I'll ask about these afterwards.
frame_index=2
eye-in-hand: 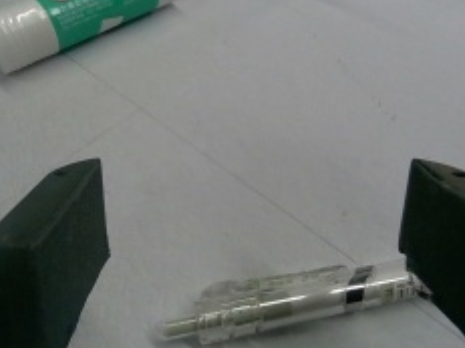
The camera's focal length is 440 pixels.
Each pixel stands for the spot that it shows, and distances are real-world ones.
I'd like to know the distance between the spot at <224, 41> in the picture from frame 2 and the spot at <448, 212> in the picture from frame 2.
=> 155 millimetres
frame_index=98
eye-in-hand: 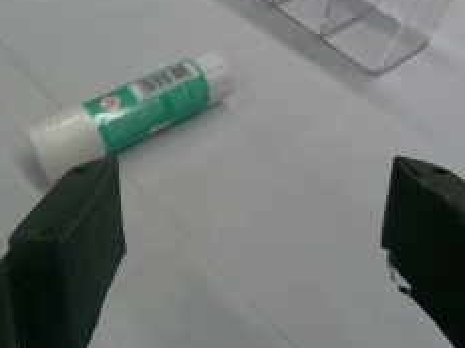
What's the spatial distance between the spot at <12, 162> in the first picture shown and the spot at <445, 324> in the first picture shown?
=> 159 millimetres
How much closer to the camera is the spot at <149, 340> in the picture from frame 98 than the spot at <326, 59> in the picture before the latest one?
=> 57 millimetres
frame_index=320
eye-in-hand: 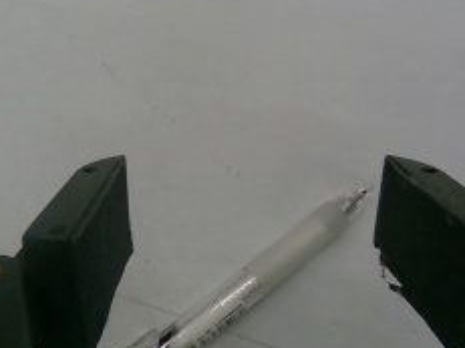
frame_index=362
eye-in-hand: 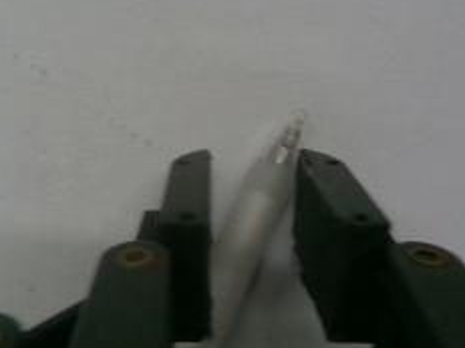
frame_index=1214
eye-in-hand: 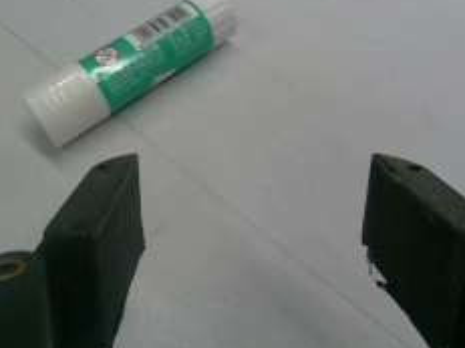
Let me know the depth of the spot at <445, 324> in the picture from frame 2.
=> 136 millimetres
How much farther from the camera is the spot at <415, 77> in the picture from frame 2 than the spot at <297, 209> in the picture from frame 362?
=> 103 millimetres
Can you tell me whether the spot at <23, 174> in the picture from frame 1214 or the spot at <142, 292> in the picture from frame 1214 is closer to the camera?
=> the spot at <142, 292> in the picture from frame 1214
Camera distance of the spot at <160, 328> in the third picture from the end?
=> 150 millimetres
